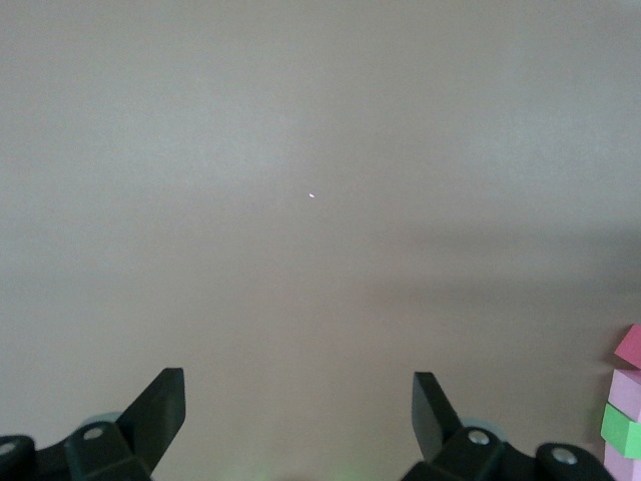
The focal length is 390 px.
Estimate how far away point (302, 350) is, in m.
0.66
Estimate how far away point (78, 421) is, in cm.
68.9
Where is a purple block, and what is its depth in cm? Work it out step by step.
Position in the image: (624, 398)
Endpoints: (624, 370), (624, 413)
Apparent span = 413 - 370 = 43 px
Actual span ≈ 7.0 cm
Depth = focal length * actual span / apparent span = 390 * 7.0 / 43 = 63.5 cm
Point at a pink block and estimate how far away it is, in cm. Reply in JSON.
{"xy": [615, 461], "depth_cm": 65.7}
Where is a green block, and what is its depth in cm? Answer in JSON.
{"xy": [619, 430], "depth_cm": 63.5}
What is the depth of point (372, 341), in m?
0.65
